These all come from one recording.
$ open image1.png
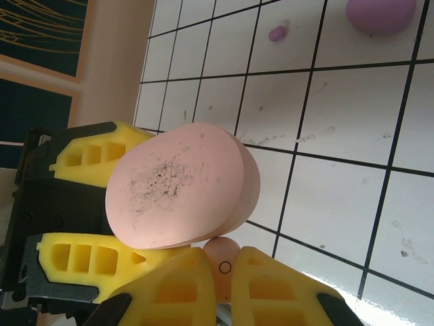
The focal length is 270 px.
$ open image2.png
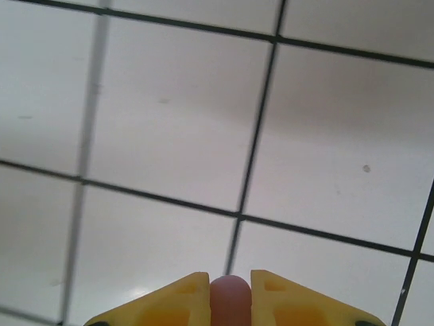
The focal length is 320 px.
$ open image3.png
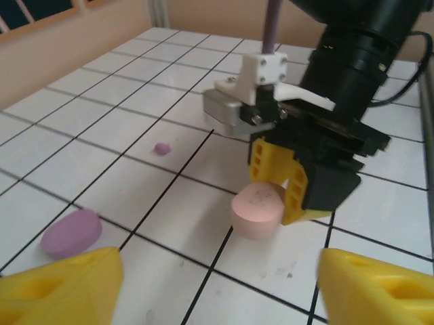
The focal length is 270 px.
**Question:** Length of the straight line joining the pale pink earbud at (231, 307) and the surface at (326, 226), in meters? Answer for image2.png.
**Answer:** 0.11

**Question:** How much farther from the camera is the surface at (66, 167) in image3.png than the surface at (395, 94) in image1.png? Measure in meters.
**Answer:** 0.13

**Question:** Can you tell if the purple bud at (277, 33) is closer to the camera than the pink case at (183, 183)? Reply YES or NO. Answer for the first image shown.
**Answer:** NO

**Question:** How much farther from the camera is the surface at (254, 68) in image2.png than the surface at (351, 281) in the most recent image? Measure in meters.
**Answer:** 0.10

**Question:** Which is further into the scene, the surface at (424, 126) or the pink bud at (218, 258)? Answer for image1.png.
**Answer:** surface at (424, 126)

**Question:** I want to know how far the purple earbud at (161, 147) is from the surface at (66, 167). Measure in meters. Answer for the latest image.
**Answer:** 0.14

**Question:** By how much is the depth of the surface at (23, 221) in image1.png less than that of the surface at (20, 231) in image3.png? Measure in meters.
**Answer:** 0.18

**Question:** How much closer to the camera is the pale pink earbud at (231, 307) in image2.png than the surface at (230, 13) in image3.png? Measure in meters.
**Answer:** 0.66

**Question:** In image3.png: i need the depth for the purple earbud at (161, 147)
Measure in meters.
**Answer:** 0.39

